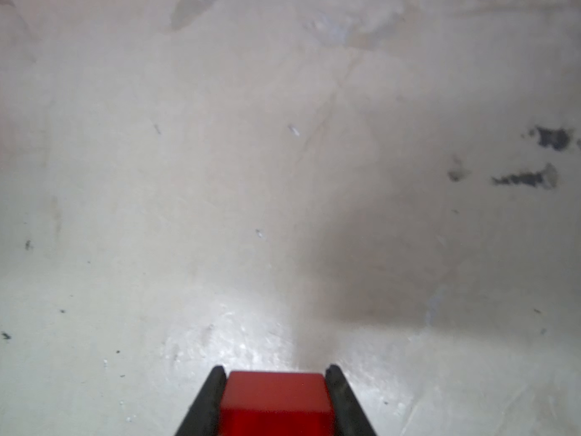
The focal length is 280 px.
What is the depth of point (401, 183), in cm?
13.4
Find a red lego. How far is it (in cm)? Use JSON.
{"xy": [277, 413], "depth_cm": 6.9}
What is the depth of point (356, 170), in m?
0.14
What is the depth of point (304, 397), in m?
0.07
